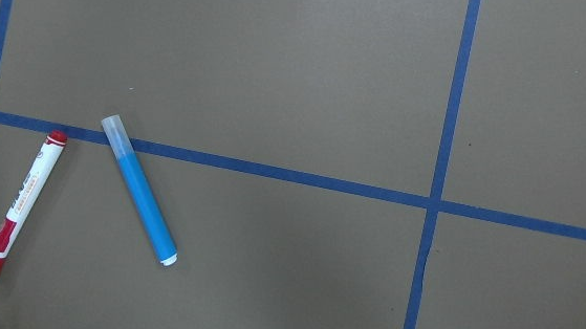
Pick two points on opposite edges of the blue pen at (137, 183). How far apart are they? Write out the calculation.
Physical span ≈ 13.3 cm
Edges: (109, 116), (171, 263)
Span in pixels = √((171 − 109)² + (263 − 116)²) = 160 px
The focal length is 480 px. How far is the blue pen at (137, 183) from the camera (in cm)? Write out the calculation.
Depth = focal length × physical span ÷ span in pixels = 480 × 13.3 ÷ 160 = 39.9 cm
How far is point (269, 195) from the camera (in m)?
0.42
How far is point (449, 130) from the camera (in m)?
0.42
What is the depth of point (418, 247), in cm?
41.9
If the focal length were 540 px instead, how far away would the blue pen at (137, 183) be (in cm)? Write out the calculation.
Depth = focal length × physical span ÷ span in pixels = 540 × 13.3 ÷ 160 = 44.9 cm
